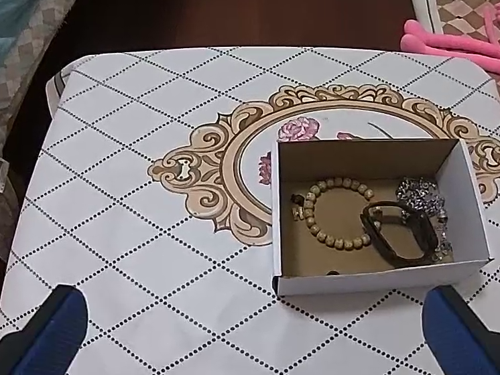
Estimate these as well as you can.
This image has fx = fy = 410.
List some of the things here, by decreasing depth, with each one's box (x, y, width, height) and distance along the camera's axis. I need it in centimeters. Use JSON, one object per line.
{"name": "wooden bead bracelet", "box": [300, 177, 74, 73], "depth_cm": 39.4}
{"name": "silver jewelry", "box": [395, 177, 57, 81], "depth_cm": 39.3}
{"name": "white cardboard box", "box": [271, 138, 220, 158], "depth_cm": 36.8}

